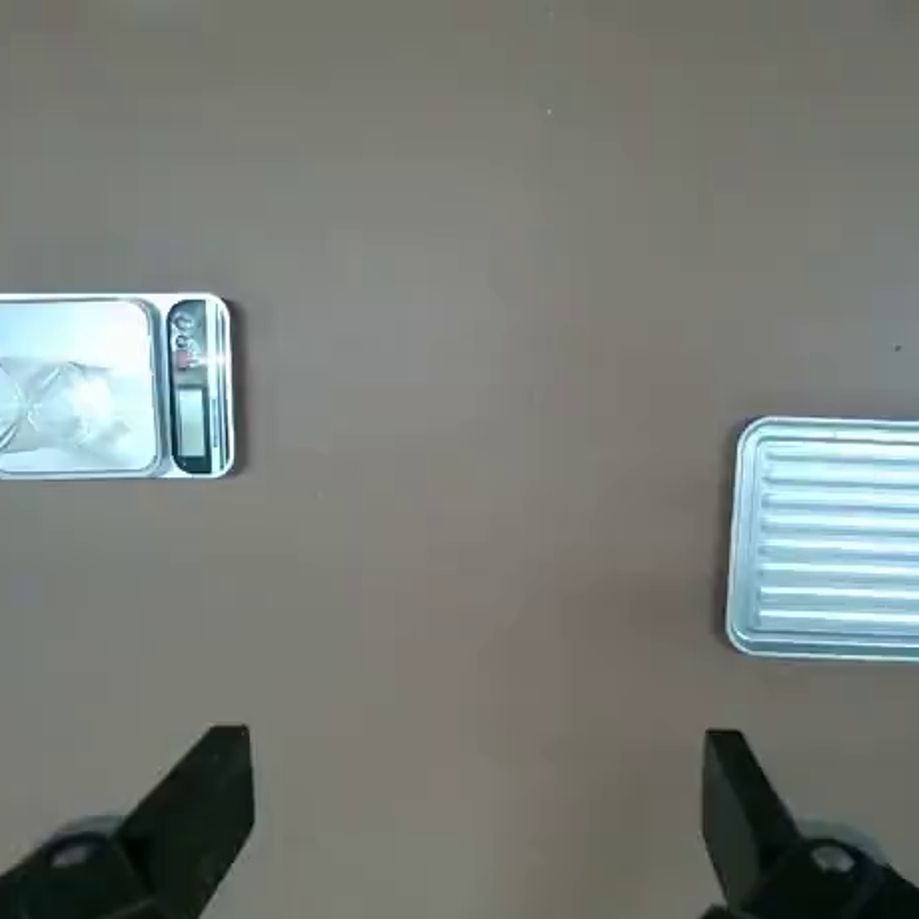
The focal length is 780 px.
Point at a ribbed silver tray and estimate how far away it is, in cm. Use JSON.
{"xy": [888, 540], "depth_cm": 64.0}
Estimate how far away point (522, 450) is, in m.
0.639
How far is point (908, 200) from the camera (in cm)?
61.1
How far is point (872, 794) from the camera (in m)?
0.668
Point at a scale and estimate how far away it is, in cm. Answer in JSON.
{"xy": [154, 350], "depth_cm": 61.8}
